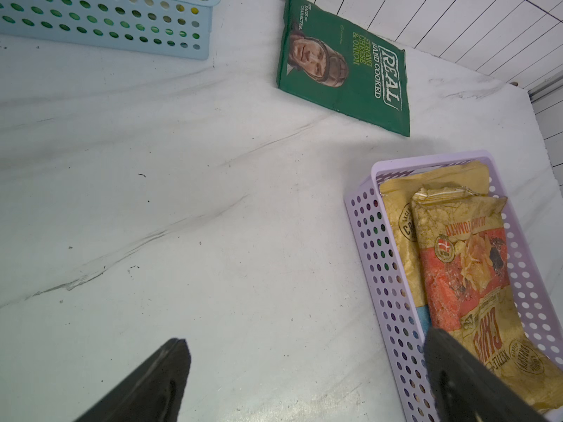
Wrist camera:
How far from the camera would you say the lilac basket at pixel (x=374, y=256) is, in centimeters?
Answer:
Around 30.2 cm.
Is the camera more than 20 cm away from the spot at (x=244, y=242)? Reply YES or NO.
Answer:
YES.
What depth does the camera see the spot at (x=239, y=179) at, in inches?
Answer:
Estimated at 12.2 in.
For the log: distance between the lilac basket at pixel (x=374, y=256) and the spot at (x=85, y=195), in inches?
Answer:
Approximately 13.2 in.
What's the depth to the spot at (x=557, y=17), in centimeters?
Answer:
Depth: 47.6 cm.
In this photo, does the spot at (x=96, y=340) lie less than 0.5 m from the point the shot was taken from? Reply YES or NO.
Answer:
YES.
